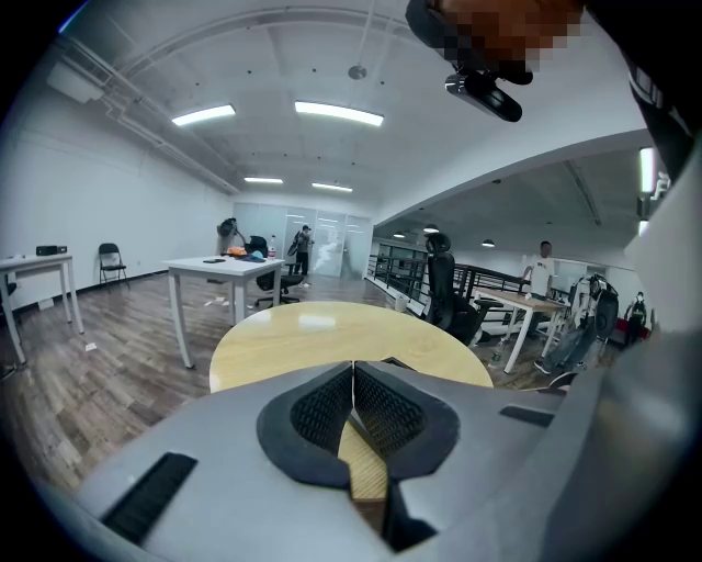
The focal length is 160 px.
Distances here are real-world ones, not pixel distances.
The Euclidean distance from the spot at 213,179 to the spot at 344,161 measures 4.0 m.
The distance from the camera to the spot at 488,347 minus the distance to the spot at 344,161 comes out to -2.5 m.
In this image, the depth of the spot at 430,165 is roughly 2.6 m.
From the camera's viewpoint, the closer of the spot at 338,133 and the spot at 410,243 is the spot at 338,133.
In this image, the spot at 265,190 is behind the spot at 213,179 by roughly 1.5 m.
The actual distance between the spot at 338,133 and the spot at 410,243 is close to 4.2 m.
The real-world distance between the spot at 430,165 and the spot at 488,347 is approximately 3.3 m.
